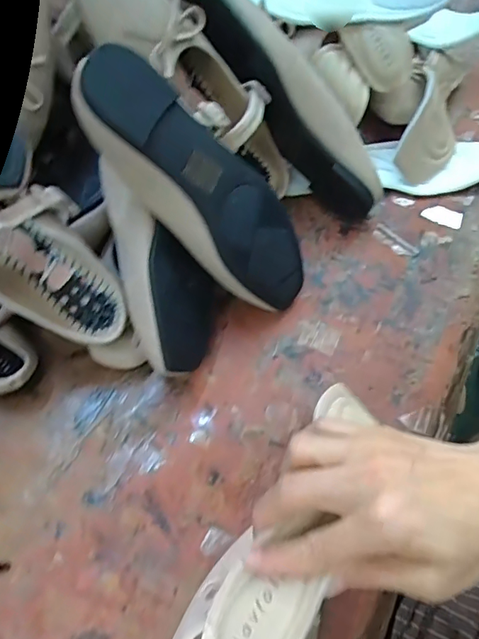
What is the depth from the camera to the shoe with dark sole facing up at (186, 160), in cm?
37.2
